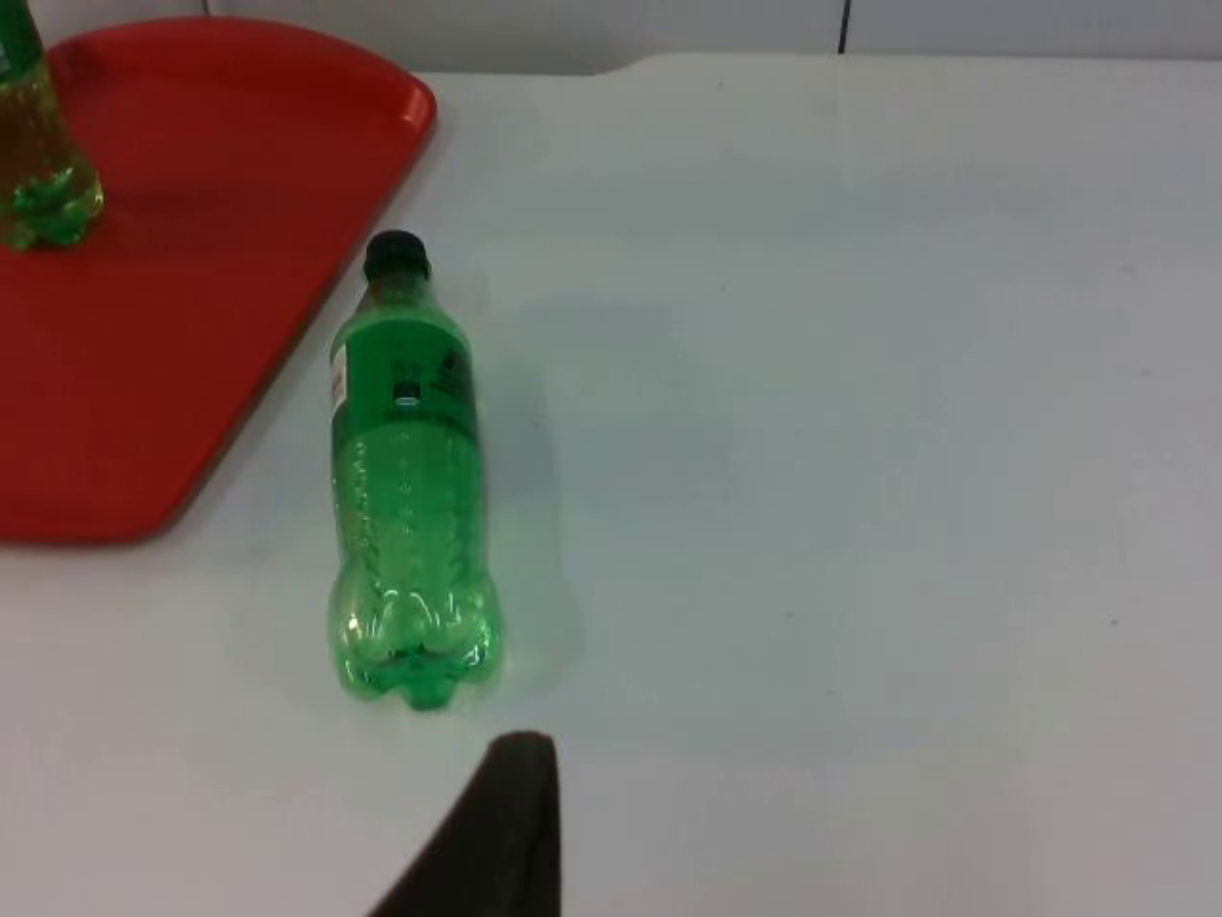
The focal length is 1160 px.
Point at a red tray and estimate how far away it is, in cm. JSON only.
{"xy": [252, 144], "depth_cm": 66.9}
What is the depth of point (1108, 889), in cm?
38.8
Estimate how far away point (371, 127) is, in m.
0.676
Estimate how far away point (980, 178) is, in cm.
63.9
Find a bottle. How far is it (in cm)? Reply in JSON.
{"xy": [413, 597], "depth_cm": 42.2}
